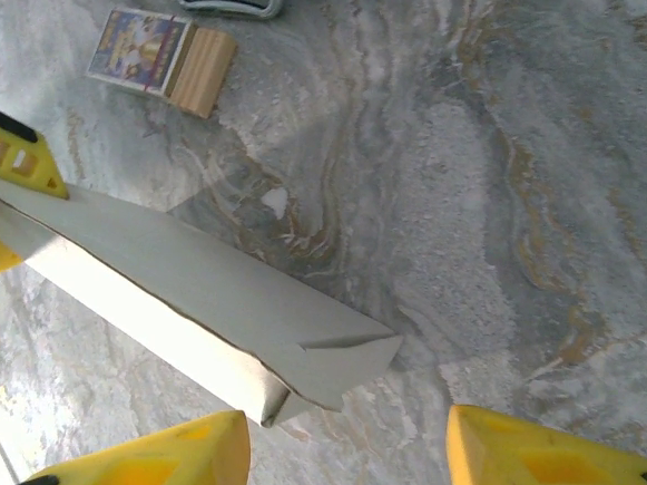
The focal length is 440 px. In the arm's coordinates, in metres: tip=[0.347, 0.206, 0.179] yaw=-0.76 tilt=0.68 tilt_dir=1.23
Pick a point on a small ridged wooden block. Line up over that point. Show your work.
Small ridged wooden block: pixel (212, 50)
Where the gripper would land: (437, 371)
Gap right in the picture ≈ -0.144 m
Gap up in the picture ≈ 0.224 m
Picture right, in the arm's axes = (cos(yaw), sin(yaw)) = (cos(-0.76), sin(-0.76)) = (0.725, -0.689)
Picture up, in the arm's axes = (-sin(yaw), cos(yaw)) = (0.689, 0.725)
Move = gap right × picture right + gap up × picture up = -0.144 × (0.725, -0.689) + 0.224 × (0.689, 0.725) = (0.050, 0.262) m
New position = tip + move = (0.347, 0.206) + (0.050, 0.262) = (0.397, 0.468) m
Distance to move = √(0.050² + 0.262²) = 0.267 m
Lined up before the move (within 0.02 m)? 0.267 ≥ 0.02, so no
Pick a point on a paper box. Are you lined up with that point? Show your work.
Paper box: pixel (268, 343)
Where the gripper would land: (437, 371)
Gap right in the picture ≈ -0.036 m
Gap up in the picture ≈ 0.018 m
Picture right, in the arm's axes = (cos(yaw), sin(yaw)) = (cos(-0.76), sin(-0.76)) = (0.725, -0.689)
Picture up, in the arm's axes = (-sin(yaw), cos(yaw)) = (0.689, 0.725)
Move = gap right × picture right + gap up × picture up = -0.036 × (0.725, -0.689) + 0.018 × (0.689, 0.725) = (-0.014, 0.038) m
New position = tip + move = (0.347, 0.206) + (-0.014, 0.038) = (0.333, 0.244) m
Distance to move = √((-0.014)² + 0.038²) = 0.040 m
Lined up (within 0.02 m)? 0.040 ≥ 0.02, so no
